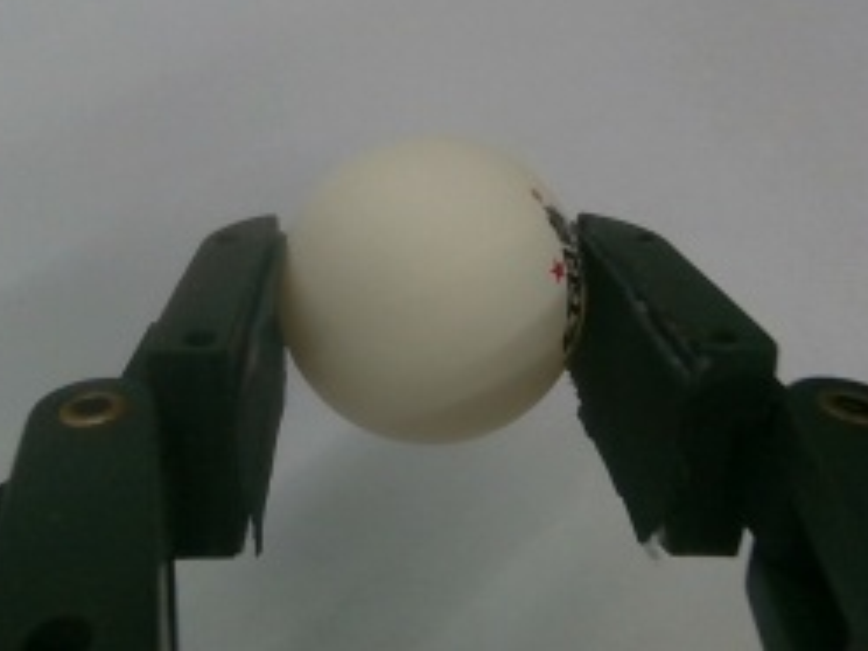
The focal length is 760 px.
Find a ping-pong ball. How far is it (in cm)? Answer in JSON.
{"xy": [432, 288], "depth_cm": 7.2}
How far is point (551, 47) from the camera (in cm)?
24.7
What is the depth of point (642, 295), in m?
0.076
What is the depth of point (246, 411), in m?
0.075
